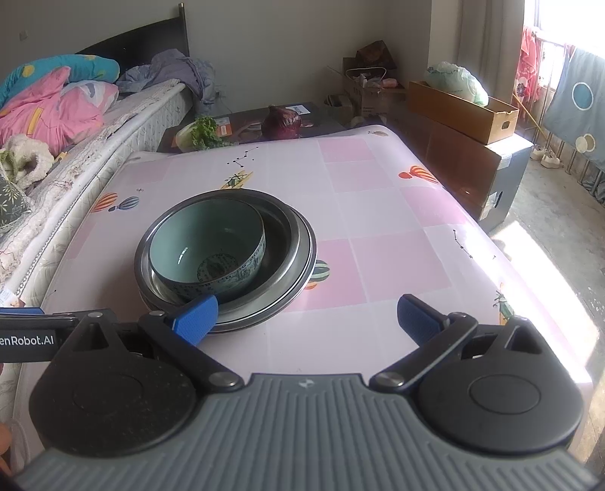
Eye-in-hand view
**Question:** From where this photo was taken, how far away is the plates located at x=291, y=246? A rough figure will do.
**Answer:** Estimated at 10 inches.

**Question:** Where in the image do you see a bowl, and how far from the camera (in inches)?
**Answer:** x=206, y=249, 12 inches

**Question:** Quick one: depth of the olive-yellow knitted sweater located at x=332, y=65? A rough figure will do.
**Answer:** I don't see any olive-yellow knitted sweater in this image.

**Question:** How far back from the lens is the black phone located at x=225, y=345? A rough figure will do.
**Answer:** I don't see the black phone anywhere in the frame.

